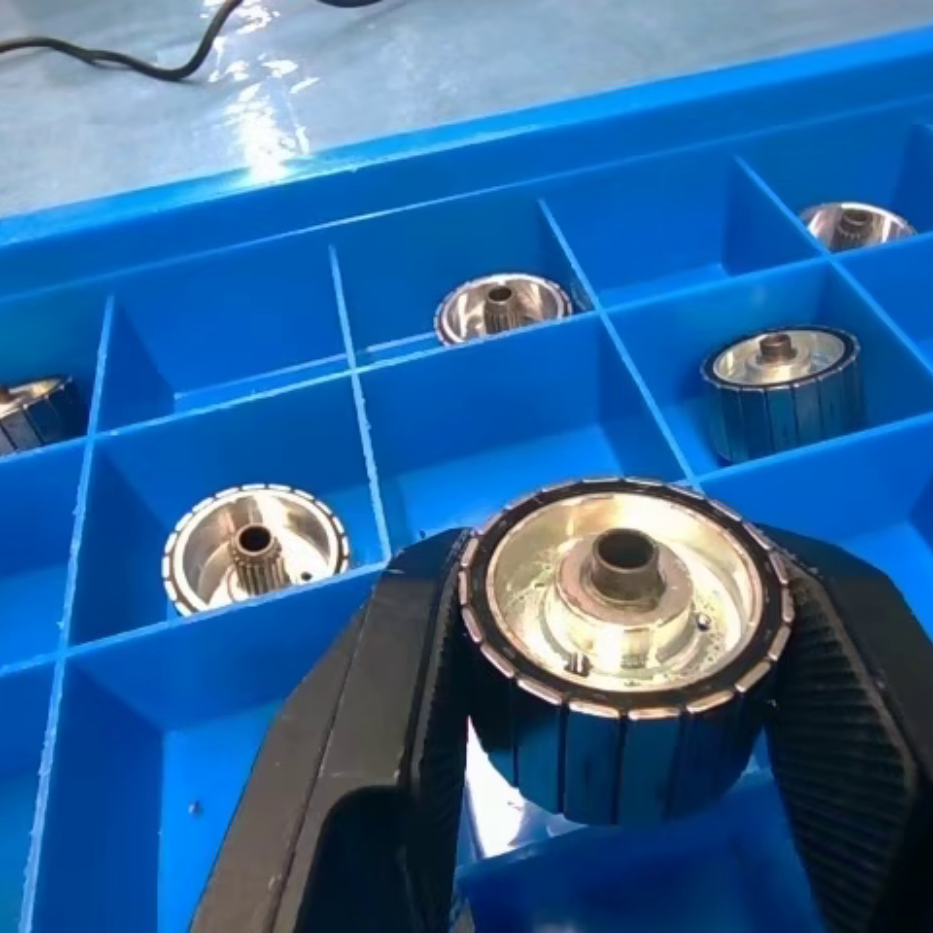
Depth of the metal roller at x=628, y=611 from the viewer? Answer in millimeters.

78 mm

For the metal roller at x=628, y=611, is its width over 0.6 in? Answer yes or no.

yes

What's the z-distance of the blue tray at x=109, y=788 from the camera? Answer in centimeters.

12.3 cm

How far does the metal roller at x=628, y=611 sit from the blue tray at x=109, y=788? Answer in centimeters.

9.8 cm

